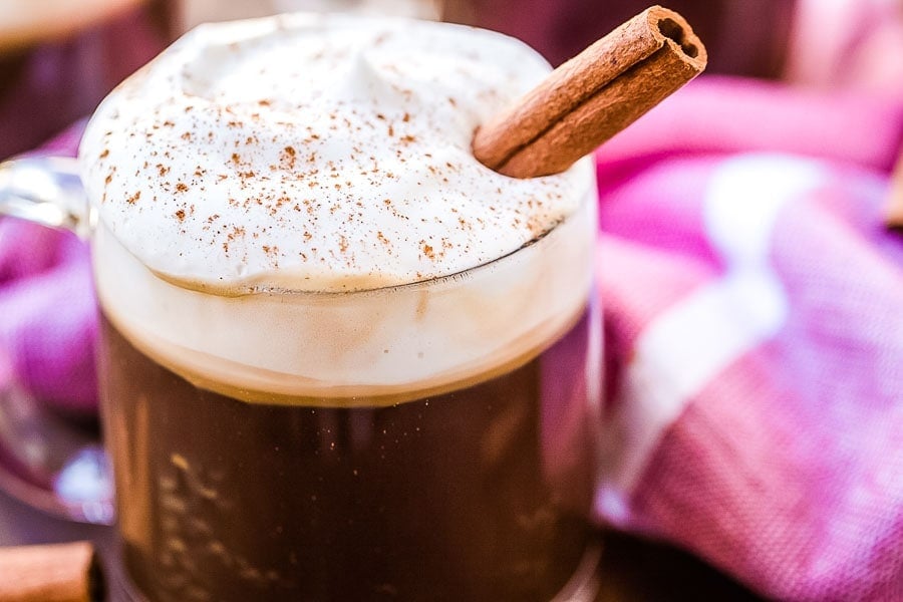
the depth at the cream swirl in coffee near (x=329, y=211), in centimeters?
Around 23.7 centimeters
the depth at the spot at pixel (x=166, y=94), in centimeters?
Around 26.0 centimeters
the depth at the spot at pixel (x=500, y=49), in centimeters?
Around 28.5 centimeters
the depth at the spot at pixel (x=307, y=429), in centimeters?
Around 24.9 centimeters
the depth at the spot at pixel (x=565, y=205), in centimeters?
Around 25.4 centimeters
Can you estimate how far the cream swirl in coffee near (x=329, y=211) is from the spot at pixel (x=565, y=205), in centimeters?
Around 4.1 centimeters
